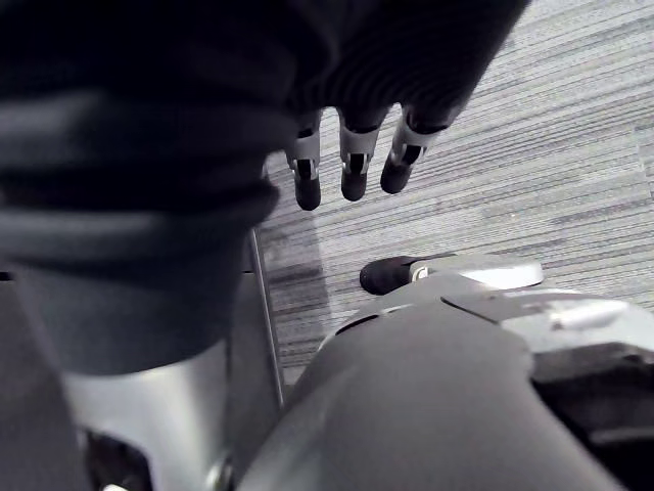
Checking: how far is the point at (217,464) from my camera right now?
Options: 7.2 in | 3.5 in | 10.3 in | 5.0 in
3.5 in
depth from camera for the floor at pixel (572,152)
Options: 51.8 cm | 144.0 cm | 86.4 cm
51.8 cm
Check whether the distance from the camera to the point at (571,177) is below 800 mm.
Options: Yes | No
Yes
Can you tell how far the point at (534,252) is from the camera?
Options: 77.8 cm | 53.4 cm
53.4 cm
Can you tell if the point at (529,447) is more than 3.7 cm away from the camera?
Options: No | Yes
Yes
